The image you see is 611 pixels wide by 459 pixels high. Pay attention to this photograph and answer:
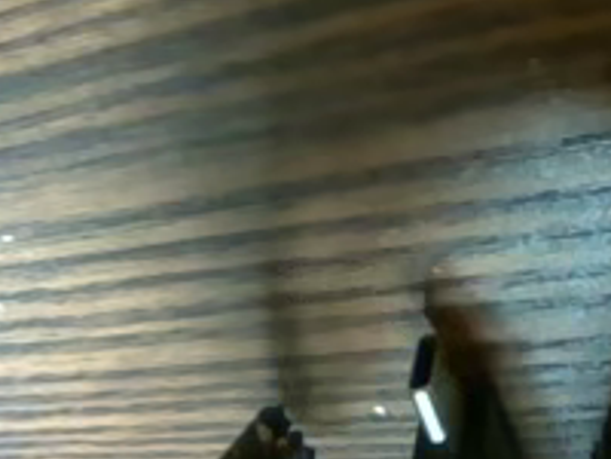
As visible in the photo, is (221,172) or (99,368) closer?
(221,172)

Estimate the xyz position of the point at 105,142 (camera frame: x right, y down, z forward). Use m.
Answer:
(-0.017, -0.008, 0.091)

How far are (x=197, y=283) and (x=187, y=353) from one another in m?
0.01

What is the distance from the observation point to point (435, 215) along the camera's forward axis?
0.08 m

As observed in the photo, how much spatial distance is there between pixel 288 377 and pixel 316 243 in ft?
0.06

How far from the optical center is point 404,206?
84 millimetres

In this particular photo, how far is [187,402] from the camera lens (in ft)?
0.37

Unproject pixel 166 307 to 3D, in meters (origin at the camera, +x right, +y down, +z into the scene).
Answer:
(-0.013, 0.007, 0.104)

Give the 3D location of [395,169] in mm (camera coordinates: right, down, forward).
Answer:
(8, -5, 82)

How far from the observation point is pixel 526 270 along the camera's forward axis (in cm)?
8.5

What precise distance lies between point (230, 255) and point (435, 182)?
0.076ft

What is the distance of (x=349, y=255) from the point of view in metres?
0.09

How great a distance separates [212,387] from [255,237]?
2.3 centimetres

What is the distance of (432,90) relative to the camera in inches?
2.97

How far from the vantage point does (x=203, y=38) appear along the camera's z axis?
0.263ft

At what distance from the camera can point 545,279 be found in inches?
3.33

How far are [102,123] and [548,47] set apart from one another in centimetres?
4.1

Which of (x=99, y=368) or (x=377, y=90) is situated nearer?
(x=377, y=90)

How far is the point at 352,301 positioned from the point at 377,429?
0.02m

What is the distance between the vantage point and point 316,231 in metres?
0.09
